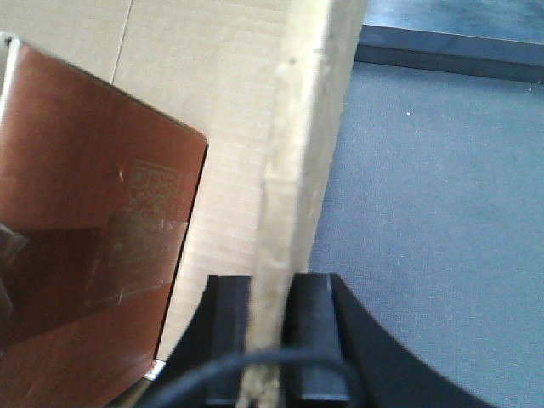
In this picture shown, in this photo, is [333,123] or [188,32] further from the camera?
[188,32]

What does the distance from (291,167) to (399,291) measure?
1.562 feet

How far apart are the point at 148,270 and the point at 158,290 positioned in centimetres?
2.5

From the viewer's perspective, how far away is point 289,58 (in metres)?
0.086

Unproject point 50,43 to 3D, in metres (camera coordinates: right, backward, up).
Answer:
(-0.154, -0.297, 0.103)

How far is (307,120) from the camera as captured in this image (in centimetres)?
8.7

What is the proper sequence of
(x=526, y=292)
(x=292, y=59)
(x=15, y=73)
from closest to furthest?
1. (x=292, y=59)
2. (x=15, y=73)
3. (x=526, y=292)

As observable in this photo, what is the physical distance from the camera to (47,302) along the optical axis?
0.162 m

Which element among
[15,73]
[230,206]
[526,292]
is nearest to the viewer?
[15,73]

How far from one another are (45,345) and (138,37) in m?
0.205

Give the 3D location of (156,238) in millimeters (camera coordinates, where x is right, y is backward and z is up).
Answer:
(-63, -232, -27)

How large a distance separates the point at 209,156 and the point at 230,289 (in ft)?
0.602

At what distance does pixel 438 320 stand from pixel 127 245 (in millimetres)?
415

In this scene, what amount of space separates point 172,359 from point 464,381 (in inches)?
19.01

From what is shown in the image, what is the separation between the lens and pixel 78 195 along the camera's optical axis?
0.163 metres

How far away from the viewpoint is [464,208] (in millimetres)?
569

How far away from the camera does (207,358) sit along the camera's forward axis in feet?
0.263

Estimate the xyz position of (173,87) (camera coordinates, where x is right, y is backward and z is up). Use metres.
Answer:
(-0.065, -0.282, 0.068)

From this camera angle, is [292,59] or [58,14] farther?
[58,14]

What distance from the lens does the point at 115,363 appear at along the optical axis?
22.3 centimetres

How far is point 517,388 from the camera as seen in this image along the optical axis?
17.94 inches

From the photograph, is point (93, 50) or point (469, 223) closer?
point (93, 50)

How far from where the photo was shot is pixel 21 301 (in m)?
0.150
